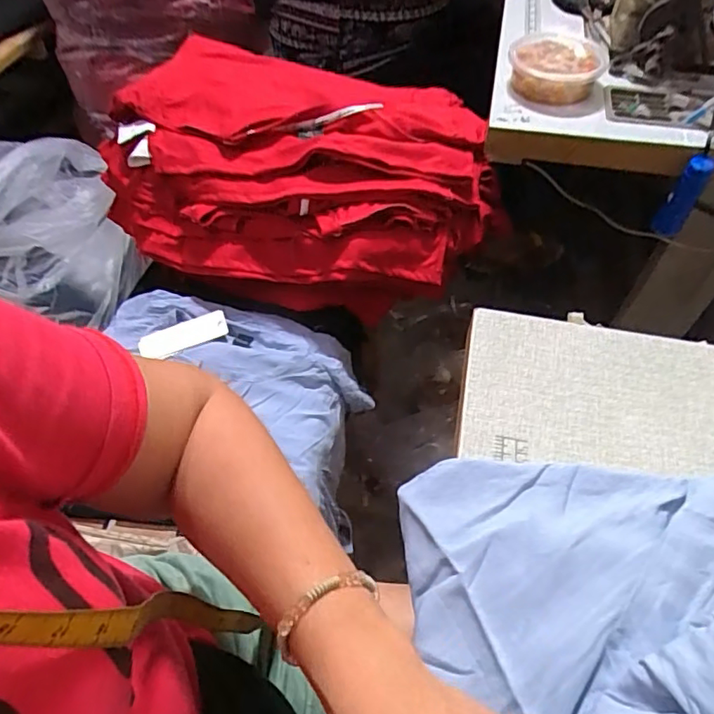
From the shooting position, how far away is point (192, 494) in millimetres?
301

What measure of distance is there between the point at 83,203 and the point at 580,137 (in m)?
0.975

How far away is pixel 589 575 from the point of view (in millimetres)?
307

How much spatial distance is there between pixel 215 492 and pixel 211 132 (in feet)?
1.998

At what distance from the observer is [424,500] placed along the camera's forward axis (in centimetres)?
35.5

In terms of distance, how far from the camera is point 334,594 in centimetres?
25.5

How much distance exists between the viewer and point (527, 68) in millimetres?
660

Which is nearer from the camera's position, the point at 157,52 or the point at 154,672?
the point at 154,672

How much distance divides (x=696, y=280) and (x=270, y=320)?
0.679 metres

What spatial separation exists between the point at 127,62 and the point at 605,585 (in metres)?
1.279

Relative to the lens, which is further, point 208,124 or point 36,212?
point 36,212

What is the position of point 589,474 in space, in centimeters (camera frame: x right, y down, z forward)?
(15.4, 7.8, 36.3)

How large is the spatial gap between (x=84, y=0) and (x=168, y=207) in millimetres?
685

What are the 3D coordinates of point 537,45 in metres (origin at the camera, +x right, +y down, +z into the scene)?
(0.235, -0.404, 0.711)

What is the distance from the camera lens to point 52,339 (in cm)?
27.0

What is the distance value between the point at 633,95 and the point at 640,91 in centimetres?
1.1

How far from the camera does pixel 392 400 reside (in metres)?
1.139

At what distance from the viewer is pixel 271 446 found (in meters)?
0.336

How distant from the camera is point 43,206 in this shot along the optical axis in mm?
1136

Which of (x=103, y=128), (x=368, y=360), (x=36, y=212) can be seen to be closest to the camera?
(x=368, y=360)

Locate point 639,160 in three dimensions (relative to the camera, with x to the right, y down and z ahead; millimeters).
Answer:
(331, -230, 643)

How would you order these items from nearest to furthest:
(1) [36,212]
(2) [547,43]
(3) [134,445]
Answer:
1. (3) [134,445]
2. (2) [547,43]
3. (1) [36,212]

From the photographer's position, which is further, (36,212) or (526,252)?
(526,252)
